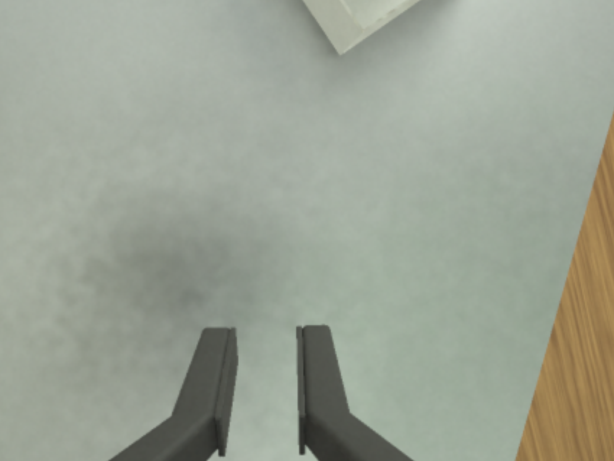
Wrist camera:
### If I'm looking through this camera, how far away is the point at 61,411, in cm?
roughly 16.6 centimeters

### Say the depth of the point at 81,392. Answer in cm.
roughly 16.7 centimeters

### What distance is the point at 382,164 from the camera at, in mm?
roughly 188 millimeters

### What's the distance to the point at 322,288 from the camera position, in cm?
roughly 18.5 centimeters

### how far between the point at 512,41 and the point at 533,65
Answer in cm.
roughly 1.4 centimeters

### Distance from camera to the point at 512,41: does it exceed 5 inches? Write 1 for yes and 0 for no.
1

